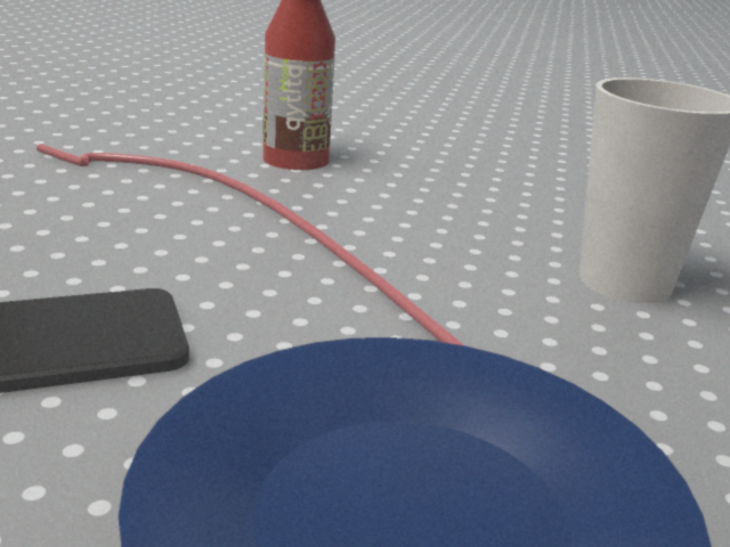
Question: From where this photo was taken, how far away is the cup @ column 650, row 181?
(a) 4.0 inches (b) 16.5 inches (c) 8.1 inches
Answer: b

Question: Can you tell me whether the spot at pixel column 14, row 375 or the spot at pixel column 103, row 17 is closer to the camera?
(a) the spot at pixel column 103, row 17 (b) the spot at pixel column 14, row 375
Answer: b

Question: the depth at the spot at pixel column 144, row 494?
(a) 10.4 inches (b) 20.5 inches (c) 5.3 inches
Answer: a

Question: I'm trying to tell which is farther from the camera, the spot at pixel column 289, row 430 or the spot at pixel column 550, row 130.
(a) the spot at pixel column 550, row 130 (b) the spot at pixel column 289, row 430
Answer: a

